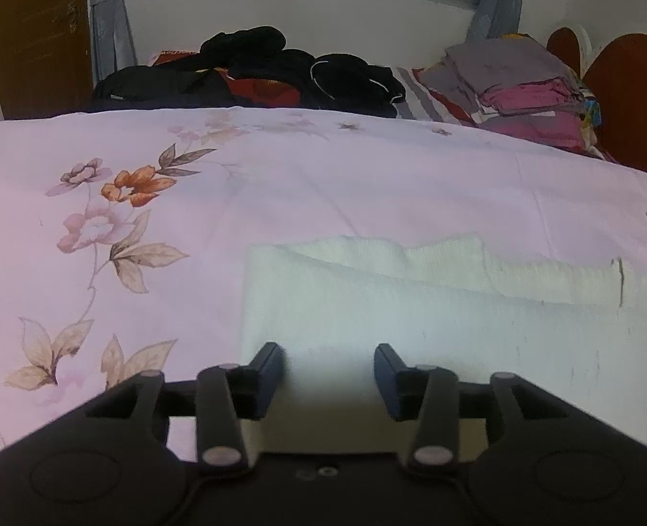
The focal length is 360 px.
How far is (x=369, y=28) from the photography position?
1.447 metres

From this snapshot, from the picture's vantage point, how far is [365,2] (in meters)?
1.361

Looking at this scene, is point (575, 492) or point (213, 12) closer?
point (575, 492)

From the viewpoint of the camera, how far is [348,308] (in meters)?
0.188

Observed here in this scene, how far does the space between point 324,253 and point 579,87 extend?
1.434m

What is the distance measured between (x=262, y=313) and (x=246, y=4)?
1.725 meters

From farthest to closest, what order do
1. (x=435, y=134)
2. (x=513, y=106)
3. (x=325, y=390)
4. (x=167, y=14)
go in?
(x=167, y=14), (x=513, y=106), (x=435, y=134), (x=325, y=390)

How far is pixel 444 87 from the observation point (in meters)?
1.290

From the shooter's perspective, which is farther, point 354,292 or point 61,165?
point 61,165

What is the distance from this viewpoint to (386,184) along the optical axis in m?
0.271

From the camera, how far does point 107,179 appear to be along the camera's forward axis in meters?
0.248

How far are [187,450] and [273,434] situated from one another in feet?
0.124

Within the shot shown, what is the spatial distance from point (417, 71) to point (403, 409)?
5.733 ft

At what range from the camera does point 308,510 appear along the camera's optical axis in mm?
47

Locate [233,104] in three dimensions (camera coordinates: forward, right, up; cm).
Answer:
(86.7, -24.0, 41.8)

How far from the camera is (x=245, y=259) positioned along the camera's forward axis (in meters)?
0.206

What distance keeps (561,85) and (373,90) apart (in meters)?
0.721

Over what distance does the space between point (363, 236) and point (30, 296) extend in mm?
222

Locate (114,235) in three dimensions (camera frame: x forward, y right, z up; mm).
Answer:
(209, -138, 19)

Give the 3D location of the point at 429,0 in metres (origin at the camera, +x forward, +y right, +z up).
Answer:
(1.345, 0.506, 1.275)

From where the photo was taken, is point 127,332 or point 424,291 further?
point 424,291

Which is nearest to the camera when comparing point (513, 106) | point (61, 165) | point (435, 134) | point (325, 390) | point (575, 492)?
point (575, 492)

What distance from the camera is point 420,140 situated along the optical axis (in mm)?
339
